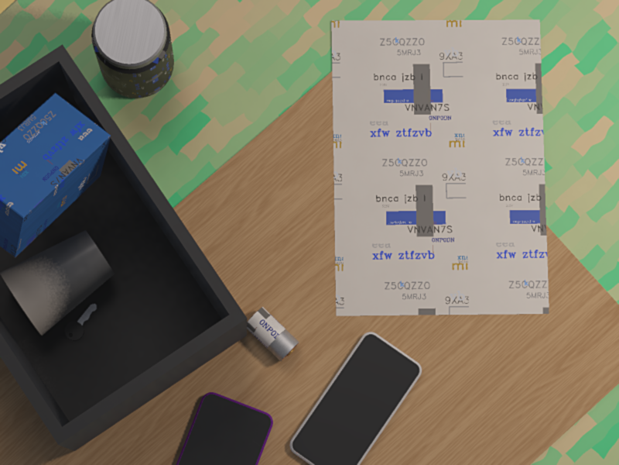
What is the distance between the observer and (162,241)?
1.885m

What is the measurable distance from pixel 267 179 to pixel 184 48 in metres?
0.156

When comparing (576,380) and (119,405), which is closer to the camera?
(119,405)

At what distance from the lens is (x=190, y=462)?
6.068ft

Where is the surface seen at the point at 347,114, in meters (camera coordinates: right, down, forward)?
(0.037, -0.118, 1.913)

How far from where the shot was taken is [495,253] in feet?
6.226

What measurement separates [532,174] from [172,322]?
387mm

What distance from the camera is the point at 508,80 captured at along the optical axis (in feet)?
6.311

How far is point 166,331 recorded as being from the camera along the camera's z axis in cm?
187.2

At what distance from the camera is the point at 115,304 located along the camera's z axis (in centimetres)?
187.4

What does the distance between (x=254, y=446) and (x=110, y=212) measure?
10.58 inches

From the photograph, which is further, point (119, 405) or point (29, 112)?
point (29, 112)

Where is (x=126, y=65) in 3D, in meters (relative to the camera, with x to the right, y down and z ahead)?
(-0.170, -0.155, 1.781)

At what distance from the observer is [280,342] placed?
1852 millimetres

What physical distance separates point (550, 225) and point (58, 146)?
19.99 inches

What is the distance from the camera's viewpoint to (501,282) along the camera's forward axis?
74.55 inches

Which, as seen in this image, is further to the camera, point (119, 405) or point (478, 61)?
point (478, 61)

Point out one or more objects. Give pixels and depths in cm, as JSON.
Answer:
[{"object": "phone", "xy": [357, 404], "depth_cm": 186.3}, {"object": "cup", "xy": [57, 280], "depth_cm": 180.9}]
